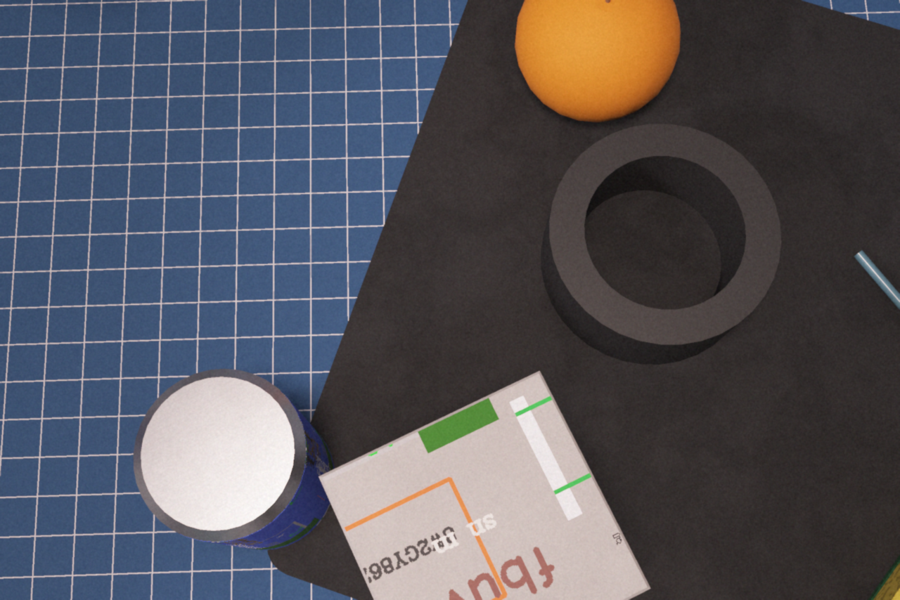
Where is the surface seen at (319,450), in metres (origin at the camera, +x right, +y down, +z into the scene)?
(-0.056, 0.064, 0.471)

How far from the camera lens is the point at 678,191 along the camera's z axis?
562 millimetres

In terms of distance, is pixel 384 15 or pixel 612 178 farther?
pixel 384 15

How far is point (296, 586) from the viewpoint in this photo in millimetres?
522

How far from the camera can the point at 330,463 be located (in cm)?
51.0

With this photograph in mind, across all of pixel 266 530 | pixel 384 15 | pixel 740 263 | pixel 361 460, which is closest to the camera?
pixel 361 460

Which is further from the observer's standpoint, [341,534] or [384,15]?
[384,15]

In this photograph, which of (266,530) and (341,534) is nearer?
(266,530)

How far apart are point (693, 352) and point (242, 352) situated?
223 mm

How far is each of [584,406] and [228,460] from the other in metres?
0.198

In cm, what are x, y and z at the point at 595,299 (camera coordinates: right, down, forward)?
(6.7, 0.0, 50.7)

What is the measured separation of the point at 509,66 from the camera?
1.931 ft

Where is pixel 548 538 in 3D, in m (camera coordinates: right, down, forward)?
(0.029, 0.070, 0.322)

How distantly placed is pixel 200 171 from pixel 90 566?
205 millimetres

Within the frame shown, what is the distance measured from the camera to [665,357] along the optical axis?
53.2cm

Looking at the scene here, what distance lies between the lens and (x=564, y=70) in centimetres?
52.3

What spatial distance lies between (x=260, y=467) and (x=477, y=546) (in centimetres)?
12.2

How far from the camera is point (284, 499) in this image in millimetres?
413

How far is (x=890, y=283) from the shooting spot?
1.820 feet

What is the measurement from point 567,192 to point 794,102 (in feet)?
0.500

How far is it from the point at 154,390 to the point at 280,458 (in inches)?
6.10

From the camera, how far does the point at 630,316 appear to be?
0.505 meters

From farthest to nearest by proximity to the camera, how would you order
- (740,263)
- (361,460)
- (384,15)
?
(384,15) → (740,263) → (361,460)
